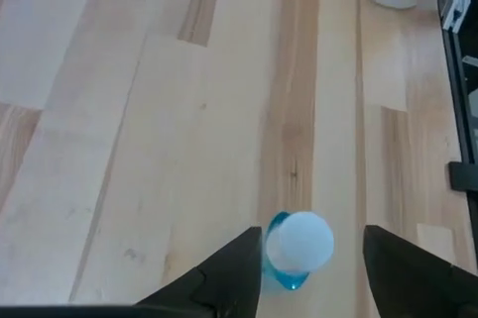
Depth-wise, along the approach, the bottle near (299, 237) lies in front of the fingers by 1 cm.
